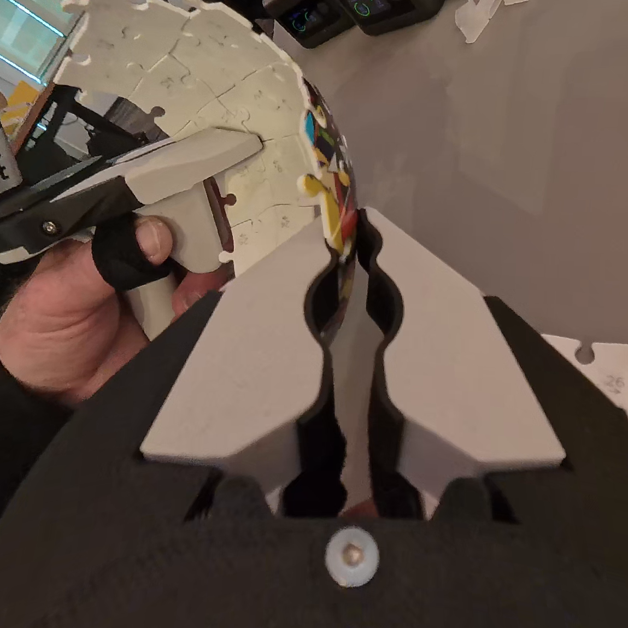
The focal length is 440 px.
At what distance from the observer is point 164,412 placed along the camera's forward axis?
75mm

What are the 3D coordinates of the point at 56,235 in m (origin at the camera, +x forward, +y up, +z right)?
(0.191, 0.035, -0.106)

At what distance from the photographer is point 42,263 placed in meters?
0.217

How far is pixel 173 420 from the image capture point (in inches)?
2.89

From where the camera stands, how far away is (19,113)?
2.176 metres

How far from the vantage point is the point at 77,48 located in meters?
0.152

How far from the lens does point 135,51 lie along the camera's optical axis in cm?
15.5

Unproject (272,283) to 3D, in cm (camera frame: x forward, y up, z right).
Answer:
(9.9, 0.8, -0.9)

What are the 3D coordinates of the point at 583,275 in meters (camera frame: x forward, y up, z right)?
(0.141, 0.014, 0.091)

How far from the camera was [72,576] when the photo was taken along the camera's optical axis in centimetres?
5.8

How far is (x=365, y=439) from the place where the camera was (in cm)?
18.6

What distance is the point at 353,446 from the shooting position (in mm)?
189
